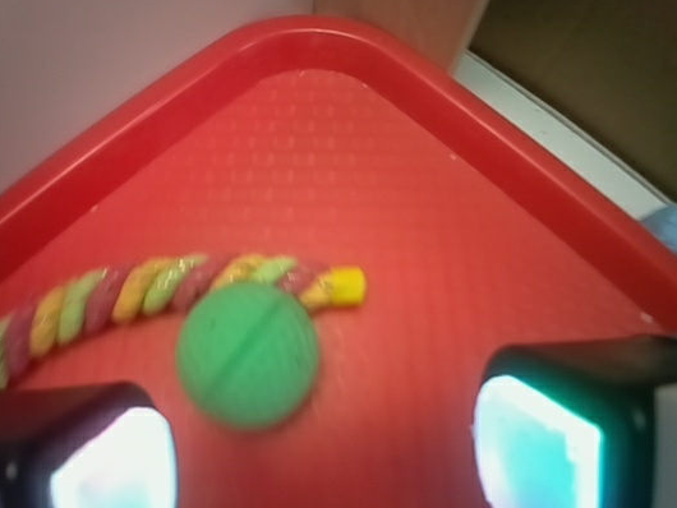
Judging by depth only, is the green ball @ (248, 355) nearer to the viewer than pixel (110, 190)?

Yes.

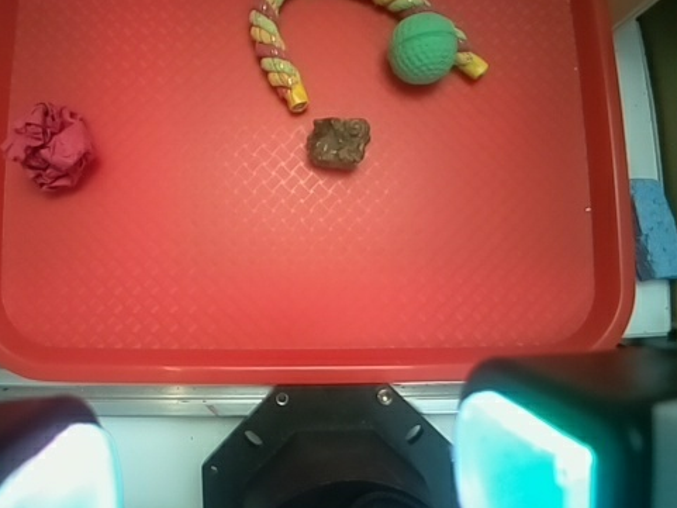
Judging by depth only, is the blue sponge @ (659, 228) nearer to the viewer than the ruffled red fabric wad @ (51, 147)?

No.

